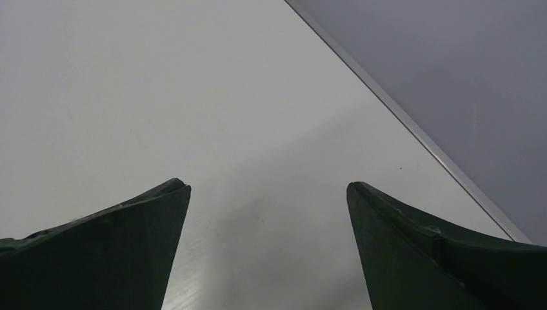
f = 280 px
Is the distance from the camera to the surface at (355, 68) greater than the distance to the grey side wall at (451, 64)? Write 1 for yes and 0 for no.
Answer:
1
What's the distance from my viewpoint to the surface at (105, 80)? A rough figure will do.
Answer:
11 inches
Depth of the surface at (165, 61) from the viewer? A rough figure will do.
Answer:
11 inches
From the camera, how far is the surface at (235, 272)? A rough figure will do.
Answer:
8 inches
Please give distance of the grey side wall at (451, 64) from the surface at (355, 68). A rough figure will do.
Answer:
4 inches
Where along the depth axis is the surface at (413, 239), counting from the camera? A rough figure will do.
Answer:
3 inches
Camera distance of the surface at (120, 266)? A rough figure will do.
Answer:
3 inches
